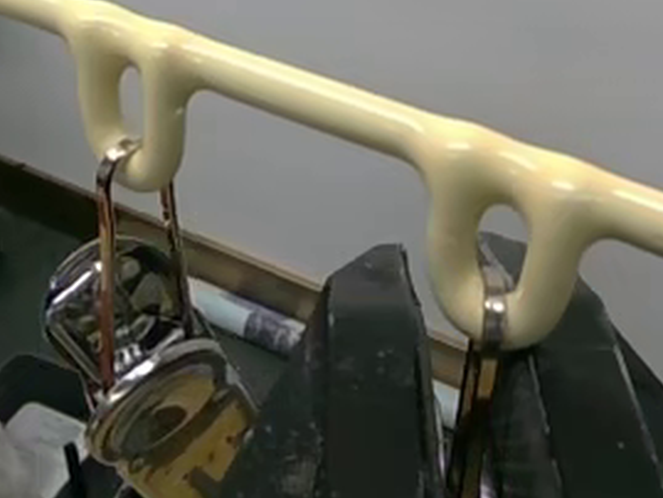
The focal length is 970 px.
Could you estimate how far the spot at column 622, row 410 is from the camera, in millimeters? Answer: Roughly 72 millimeters.
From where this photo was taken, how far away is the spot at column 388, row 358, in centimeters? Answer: Depth: 7.5 centimeters.
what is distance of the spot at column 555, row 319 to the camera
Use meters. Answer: Roughly 0.078 meters.
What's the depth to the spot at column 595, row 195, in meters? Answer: The depth is 0.073 meters.
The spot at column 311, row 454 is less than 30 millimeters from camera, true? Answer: no
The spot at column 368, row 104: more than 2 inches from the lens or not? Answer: yes
